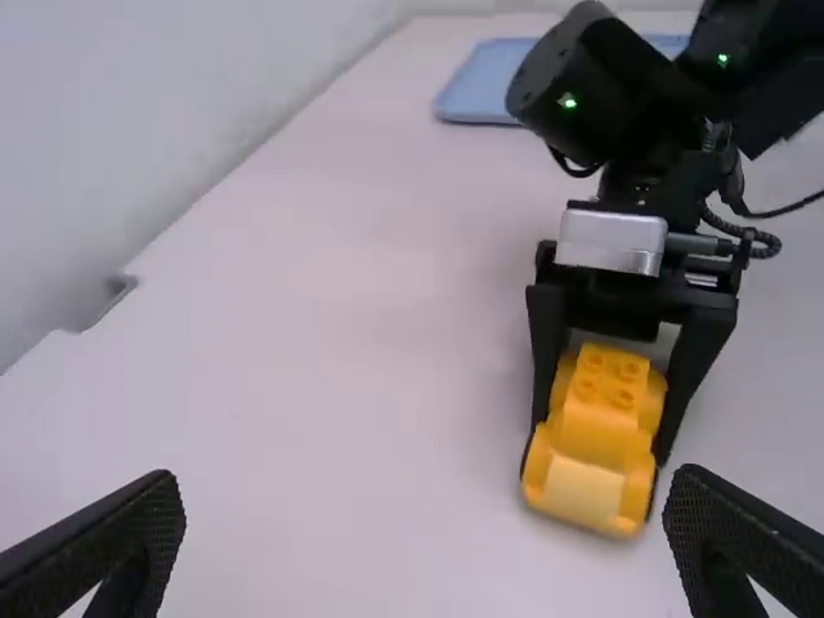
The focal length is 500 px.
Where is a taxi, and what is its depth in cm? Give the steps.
Position in the image: (595, 444)
Endpoints: (573, 525), (631, 352)
Span in pixels = √((631 - 573)² + (525 - 352)²) = 182 px
True span ≈ 9.0 cm
Distance from the camera = focal length × true span / span in pixels = 500 × 9.0 / 182 = 24.7 cm
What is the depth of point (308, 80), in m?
0.679
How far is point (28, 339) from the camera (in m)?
0.394
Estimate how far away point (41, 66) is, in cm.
37.1
